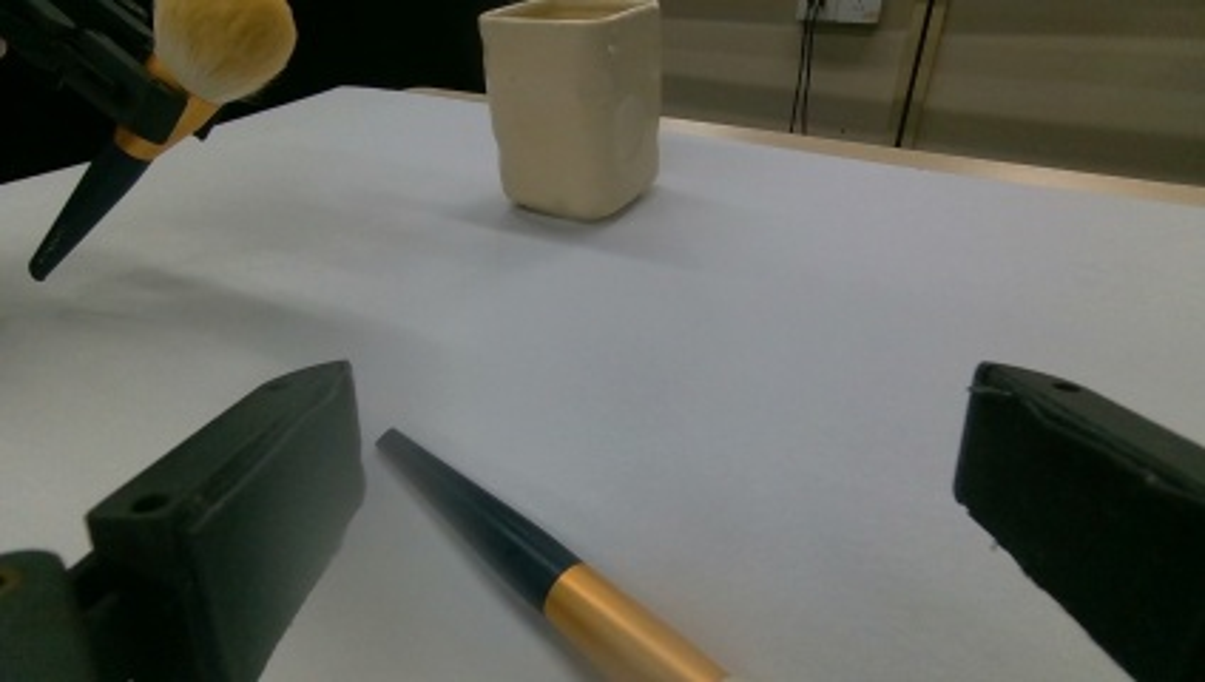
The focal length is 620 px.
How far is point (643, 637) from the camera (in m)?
0.142
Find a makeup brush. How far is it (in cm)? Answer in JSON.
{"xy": [223, 38], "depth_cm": 22.5}
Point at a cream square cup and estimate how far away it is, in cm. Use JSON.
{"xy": [569, 49], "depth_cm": 30.2}
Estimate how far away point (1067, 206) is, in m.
0.352
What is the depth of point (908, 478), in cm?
19.7
